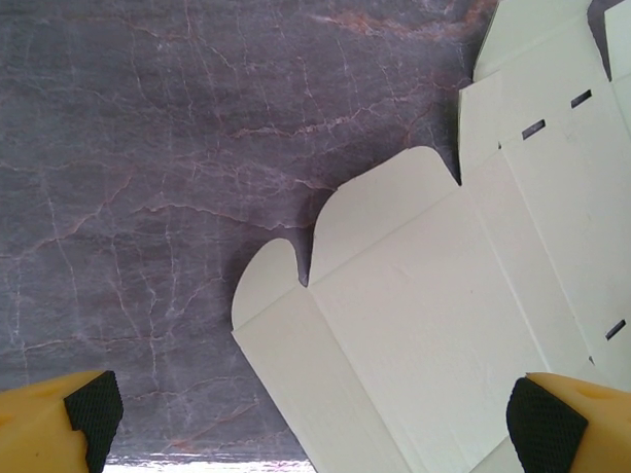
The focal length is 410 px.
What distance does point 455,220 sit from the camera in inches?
8.65

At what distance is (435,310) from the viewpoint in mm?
214

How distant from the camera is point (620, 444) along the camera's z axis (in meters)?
0.062

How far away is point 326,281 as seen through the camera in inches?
7.52

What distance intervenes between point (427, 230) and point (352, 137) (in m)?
0.063

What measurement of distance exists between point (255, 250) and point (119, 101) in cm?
8.1

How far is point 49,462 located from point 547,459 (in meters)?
0.094

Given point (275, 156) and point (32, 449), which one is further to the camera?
point (275, 156)

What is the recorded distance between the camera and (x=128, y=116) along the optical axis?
0.527 ft

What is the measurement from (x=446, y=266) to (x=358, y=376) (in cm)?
7.4

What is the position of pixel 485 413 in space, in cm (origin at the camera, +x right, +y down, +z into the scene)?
(9.5, 9.9, 22.5)

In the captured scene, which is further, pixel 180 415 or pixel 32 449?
pixel 180 415

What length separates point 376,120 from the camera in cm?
20.3

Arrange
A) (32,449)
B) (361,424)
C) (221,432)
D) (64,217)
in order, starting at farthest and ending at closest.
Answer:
(361,424), (221,432), (64,217), (32,449)

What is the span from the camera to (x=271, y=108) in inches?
7.19

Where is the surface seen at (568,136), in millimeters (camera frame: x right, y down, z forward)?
(158, -63, 253)

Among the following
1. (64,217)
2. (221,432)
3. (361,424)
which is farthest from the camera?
(361,424)

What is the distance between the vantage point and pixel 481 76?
22.9 centimetres

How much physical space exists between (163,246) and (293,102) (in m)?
0.087

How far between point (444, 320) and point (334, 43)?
0.151m

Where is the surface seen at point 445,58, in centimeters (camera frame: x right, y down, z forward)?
(7.0, -9.6, 21.9)

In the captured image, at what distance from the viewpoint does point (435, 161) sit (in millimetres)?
216

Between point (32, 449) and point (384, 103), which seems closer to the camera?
point (32, 449)
